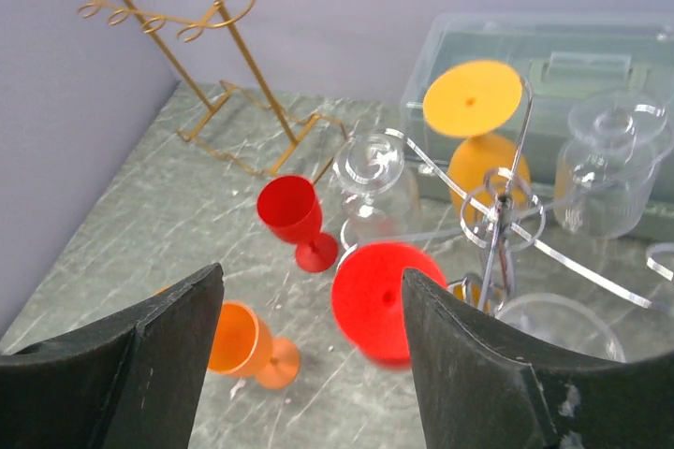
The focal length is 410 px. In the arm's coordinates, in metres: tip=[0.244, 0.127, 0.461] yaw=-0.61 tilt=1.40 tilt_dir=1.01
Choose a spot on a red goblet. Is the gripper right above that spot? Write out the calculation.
Red goblet: pixel (289, 208)
Spot straight below the gripper: (373, 348)
Offset right in the image ≈ -0.148 m
Offset up in the image ≈ 0.252 m
Image right, in the arm's axes = (cos(yaw), sin(yaw)) = (cos(-0.61), sin(-0.61)) = (0.820, -0.573)
Image up, in the arm's axes = (-sin(yaw), cos(yaw)) = (0.573, 0.820)
Move = offset right × image right + offset up × image up = -0.148 × (0.820, -0.573) + 0.252 × (0.573, 0.820) = (0.023, 0.291) m
Target = tip + move = (0.244, 0.127) + (0.023, 0.291) = (0.267, 0.418) m
Distance to move = √(0.023² + 0.291²) = 0.292 m
Lined up (within 0.02 m)? 0.292 ≥ 0.02, so no
